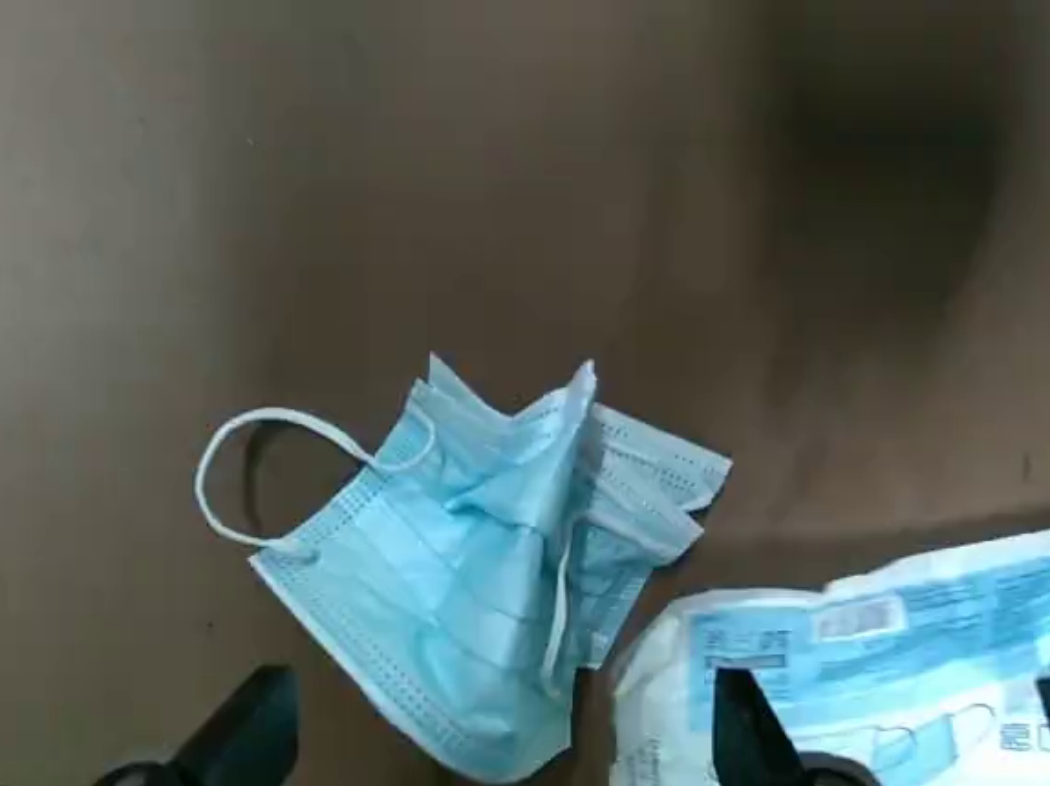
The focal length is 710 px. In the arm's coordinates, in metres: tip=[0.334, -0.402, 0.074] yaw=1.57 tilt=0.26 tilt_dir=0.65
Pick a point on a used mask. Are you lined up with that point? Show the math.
Used mask: pixel (491, 569)
Spot straight below the gripper: (501, 626)
Gap right in the picture ≈ -0.001 m
Gap up in the picture ≈ 0.008 m
Picture right, in the arm's axes = (cos(yaw), sin(yaw)) = (cos(1.57), sin(1.57)) = (0.001, 1.000)
Picture up, in the arm's axes = (-sin(yaw), cos(yaw)) = (-1.000, 0.001)
Move = gap right × picture right + gap up × picture up = -0.001 × (0.001, 1.000) + 0.008 × (-1.000, 0.001) = (-0.008, -0.001) m
New position = tip + move = (0.334, -0.402) + (-0.008, -0.001) = (0.326, -0.403) m
Distance to move = √((-0.008)² + (-0.001)²) = 0.008 m
Lined up (within 0.02 m)? 0.008 < 0.02, so yes
